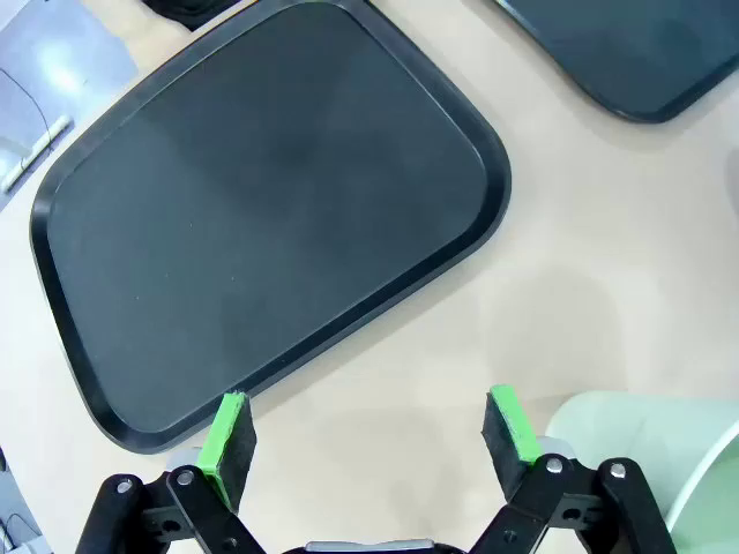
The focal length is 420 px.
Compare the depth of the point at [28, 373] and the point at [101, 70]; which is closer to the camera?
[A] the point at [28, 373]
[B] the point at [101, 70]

[A] the point at [28, 373]

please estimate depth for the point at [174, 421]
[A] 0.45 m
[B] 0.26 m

[B] 0.26 m

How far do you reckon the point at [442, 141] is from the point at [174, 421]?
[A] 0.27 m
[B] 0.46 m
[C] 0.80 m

[A] 0.27 m

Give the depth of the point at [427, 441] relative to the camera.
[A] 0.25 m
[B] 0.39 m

[A] 0.25 m

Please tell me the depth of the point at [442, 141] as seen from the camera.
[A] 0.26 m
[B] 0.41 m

[A] 0.26 m

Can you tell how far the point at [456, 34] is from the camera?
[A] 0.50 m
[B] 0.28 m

[B] 0.28 m

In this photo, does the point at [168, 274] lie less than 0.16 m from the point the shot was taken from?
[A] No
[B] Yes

[A] No

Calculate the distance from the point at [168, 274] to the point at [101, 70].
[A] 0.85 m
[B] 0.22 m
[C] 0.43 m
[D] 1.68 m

[D] 1.68 m

